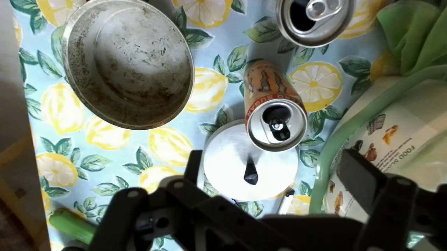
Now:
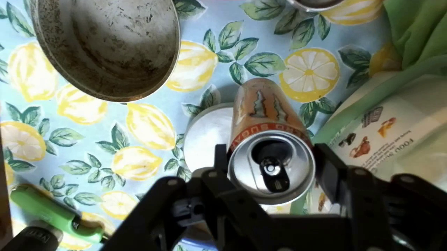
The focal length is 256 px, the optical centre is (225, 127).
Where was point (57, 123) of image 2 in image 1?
[87, 151]
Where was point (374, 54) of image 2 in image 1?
[373, 62]
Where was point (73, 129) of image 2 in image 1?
[101, 155]
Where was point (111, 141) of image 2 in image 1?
[136, 162]
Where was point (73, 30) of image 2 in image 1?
[97, 69]
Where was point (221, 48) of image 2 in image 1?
[230, 70]
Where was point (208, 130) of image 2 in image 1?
[225, 146]
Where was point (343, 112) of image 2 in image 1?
[350, 120]
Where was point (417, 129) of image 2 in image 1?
[417, 136]
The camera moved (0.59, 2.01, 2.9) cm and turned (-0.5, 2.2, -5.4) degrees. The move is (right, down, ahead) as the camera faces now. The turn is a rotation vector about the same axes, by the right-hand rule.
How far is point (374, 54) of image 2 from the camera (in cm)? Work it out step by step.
Match in image 1: (373, 62)
Lens distortion: small
With the camera's turn undone = (373, 62) rotated by (0.5, -2.2, 5.4) degrees = (366, 75)
Disparity in y = 75 − 54 = 21 px
Pixels from centre = 75 − 127 = -52 px
Depth = (focal length × move down − pixels from centre × move ahead) / disparity = (256 × 2.01 − (-52) × 2.9) / 21 = (514.56 − (-150.8)) / 21 = 665.36 / 21 = 31.7 cm
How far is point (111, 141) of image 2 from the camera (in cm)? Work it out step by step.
Match in image 1: (136, 162)
Lens distortion: small
With the camera's turn undone = (136, 162) rotated by (0.5, -2.2, 5.4) degrees = (122, 151)
Disparity in x = 122 − 111 = 11 px
Pixels from centre = 122 − 225 = -103 px
Depth = (focal length × move right − pixels from centre × move ahead) / disparity = (256 × 0.59 − (-103) × 2.9) / 11 = (151.04 − (-298.7)) / 11 = 449.74 / 11 = 40.9 cm
